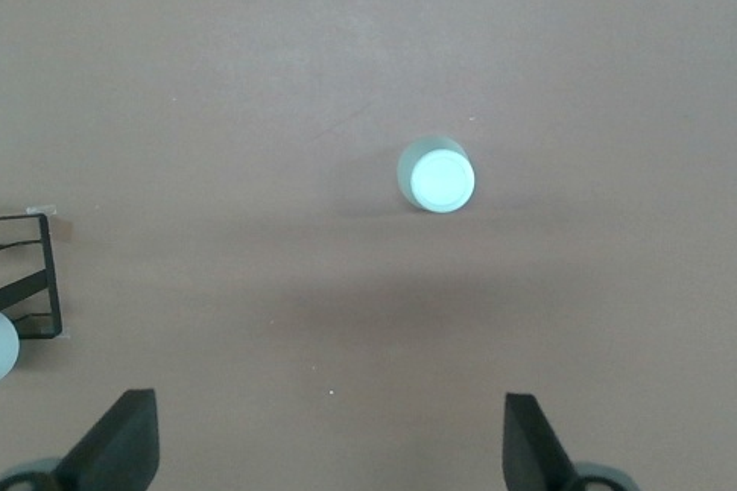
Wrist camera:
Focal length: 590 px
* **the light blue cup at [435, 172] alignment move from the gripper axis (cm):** 7 right and 4 up
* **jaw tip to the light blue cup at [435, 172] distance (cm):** 36
